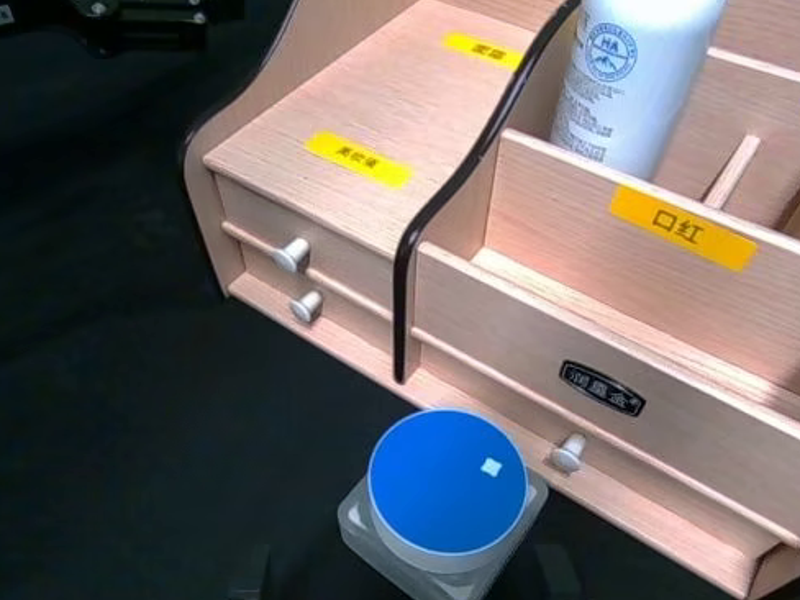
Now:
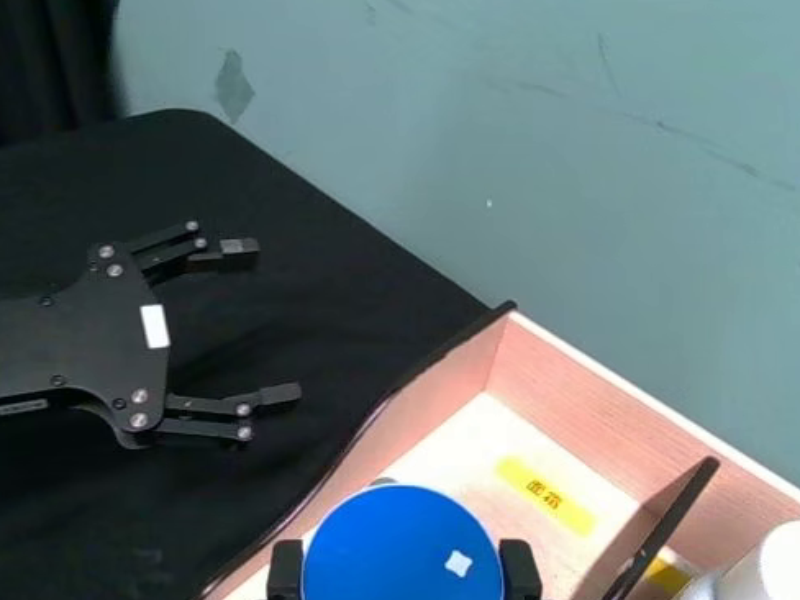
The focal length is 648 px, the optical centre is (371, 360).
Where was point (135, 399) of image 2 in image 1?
out of view
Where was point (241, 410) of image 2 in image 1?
[193, 0]
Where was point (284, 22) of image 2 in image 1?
out of view
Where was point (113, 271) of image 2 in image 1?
out of view
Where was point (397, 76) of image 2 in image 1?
out of view
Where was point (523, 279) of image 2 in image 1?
out of view
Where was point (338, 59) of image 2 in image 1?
out of view
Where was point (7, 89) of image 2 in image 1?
out of view
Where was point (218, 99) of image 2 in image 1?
out of view
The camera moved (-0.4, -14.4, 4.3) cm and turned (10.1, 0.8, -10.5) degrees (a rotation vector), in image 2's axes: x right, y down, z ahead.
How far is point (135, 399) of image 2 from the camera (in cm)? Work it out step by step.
In image 1: out of view, so can't triangulate
Depth by eye: about 25.7 cm
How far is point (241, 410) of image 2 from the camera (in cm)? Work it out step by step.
In image 1: (193, 0)
Lens distortion: small
Without the rotation = (193, 0) rotated by (-10.1, -0.8, 10.5) degrees = (251, 112)
Disparity in y = 112 - 410 = -298 px
Pixels from centre = 112 - 360 = -248 px
Depth = (focal length * move down - pixels from centre * move ahead) / disparity = (648 * (-14.4) - (-248) * 4.3) / (-298) = (-9331.2 - (-1066.4)) / (-298) = -8264.8 / (-298) = 27.7 cm
